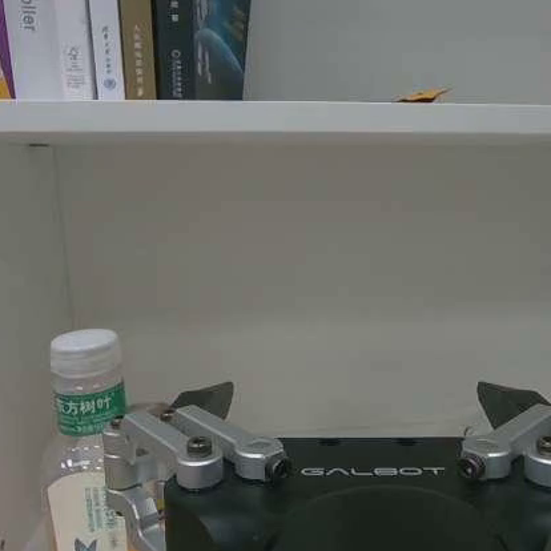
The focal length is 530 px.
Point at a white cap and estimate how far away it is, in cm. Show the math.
Location: (89, 352)
Endpoints: (85, 330), (85, 377)
Apparent size = 377 - 330 = 47 px
Actual size ~ 3.0 cm
Distance from the camera = focal length * actual size / apparent size = 530 * 3.0 / 47 = 33.8 cm
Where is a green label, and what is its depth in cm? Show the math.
Location: (85, 414)
Endpoints: (89, 394), (95, 432)
Apparent size = sqrt((95 - 89)**2 + (432 - 394)**2) = 38 px
Actual size ~ 2.4 cm
Distance from the camera = focal length * actual size / apparent size = 530 * 2.4 / 38 = 33.5 cm
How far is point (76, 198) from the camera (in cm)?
52.8
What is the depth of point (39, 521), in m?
0.457
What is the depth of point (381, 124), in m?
0.319
